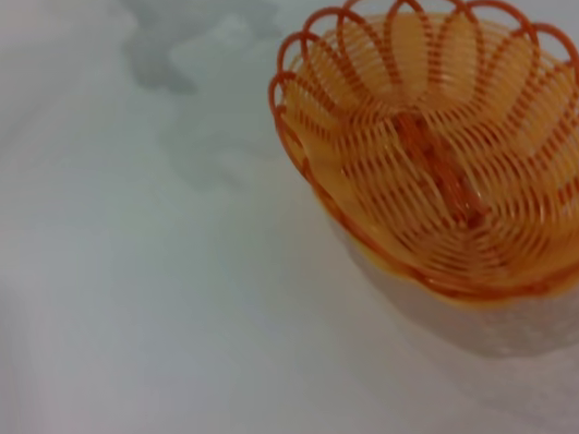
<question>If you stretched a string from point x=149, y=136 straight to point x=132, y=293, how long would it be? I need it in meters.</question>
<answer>0.107</answer>
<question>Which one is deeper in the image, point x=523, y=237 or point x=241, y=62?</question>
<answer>point x=241, y=62</answer>
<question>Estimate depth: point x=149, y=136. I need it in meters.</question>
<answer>0.375</answer>
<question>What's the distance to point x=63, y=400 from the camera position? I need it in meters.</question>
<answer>0.273</answer>
